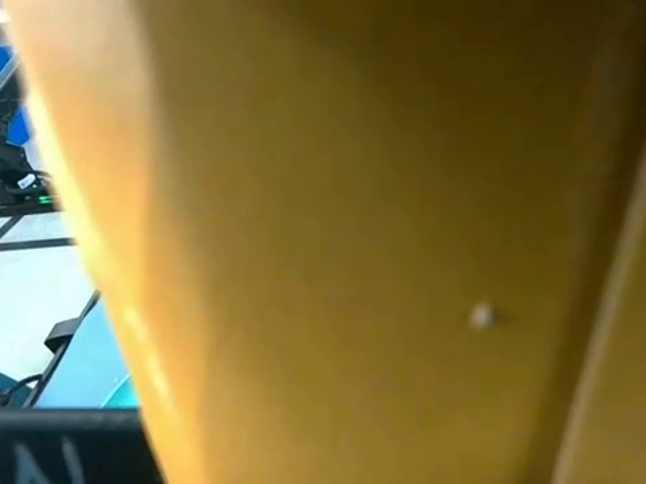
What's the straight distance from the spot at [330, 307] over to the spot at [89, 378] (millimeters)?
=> I get 455 millimeters.
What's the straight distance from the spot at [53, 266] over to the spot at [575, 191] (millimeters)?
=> I get 2374 millimeters.
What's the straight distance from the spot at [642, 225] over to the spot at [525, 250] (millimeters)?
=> I get 14 millimeters.
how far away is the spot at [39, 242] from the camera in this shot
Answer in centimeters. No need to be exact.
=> Approximately 224 centimeters.
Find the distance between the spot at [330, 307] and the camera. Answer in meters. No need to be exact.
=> It's roughly 0.06 meters from the lens.
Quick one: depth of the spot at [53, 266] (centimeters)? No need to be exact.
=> Depth: 206 centimeters.
